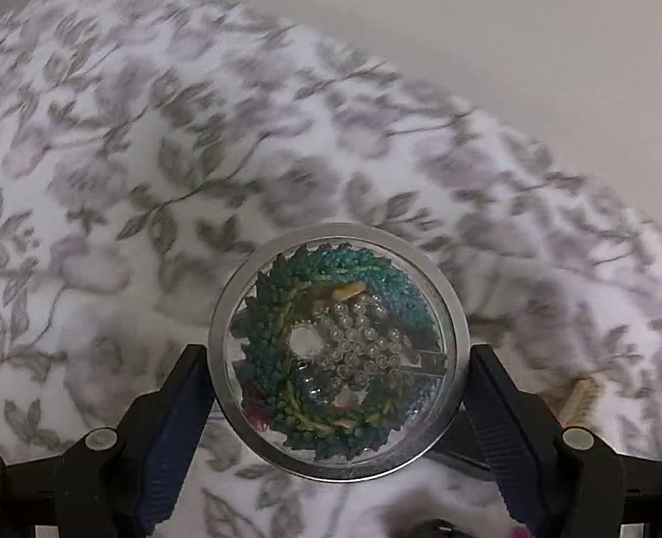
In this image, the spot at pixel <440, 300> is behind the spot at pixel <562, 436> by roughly 47 mm.
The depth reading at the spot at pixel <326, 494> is 234 mm.
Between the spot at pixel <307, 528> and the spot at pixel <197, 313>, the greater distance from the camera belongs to the spot at pixel <197, 313>.
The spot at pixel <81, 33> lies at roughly 404 mm from the camera.
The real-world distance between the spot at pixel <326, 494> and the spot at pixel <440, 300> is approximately 171 mm.
